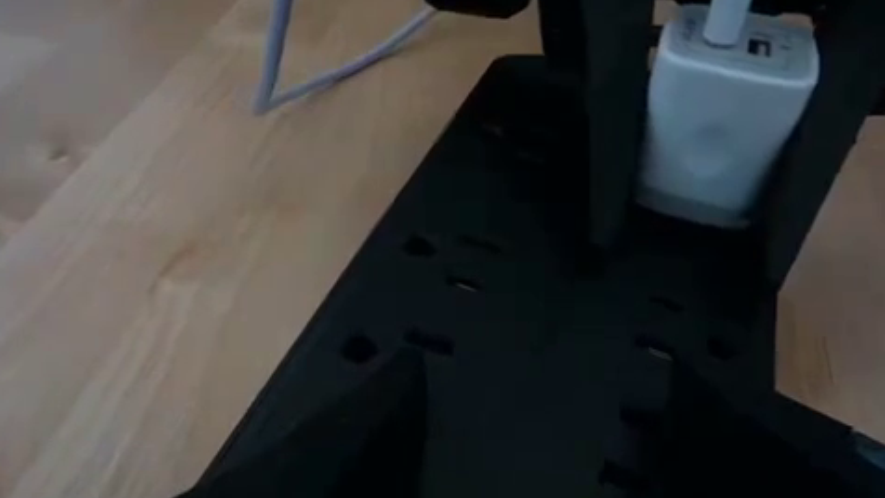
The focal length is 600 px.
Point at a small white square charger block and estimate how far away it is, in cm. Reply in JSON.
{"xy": [720, 121], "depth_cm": 10.5}
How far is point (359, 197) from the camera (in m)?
0.154
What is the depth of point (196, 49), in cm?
18.3
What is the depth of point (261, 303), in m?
0.132
